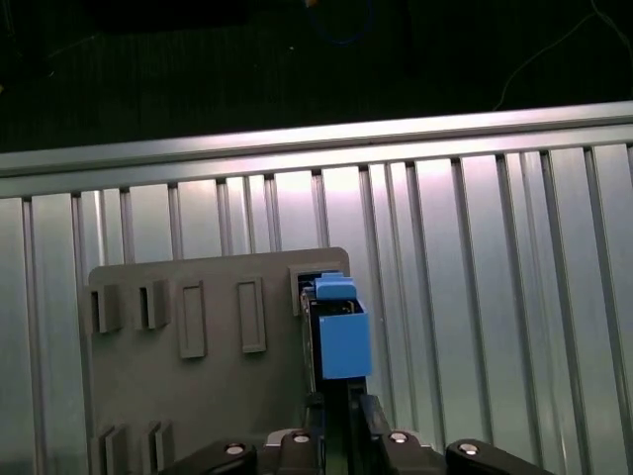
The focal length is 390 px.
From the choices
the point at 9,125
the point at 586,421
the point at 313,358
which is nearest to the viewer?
the point at 313,358

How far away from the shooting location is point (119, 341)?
305 mm

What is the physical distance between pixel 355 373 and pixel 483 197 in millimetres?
236

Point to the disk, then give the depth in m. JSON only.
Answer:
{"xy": [345, 341], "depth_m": 0.158}

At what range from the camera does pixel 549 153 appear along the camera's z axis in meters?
0.338

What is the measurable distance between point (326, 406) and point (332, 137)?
0.231 meters

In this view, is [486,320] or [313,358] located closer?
[313,358]

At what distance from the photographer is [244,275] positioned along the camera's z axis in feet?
1.020

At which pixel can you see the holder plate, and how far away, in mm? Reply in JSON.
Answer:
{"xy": [199, 397], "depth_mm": 305}

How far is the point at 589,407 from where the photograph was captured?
327 millimetres

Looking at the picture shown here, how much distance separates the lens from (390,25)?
3.880ft

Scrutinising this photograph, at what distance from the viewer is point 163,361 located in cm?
30.5

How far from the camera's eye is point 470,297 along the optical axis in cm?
32.9

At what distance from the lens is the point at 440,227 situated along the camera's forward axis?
33.0 cm

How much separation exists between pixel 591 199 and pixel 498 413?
0.202 meters

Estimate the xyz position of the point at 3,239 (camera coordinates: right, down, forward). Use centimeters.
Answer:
(-25.2, -0.2, 31.1)

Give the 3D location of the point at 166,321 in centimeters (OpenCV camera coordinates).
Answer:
(-11.7, 6.1, 30.3)

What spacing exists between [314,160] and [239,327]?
5.83 inches

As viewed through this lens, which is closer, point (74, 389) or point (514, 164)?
point (74, 389)
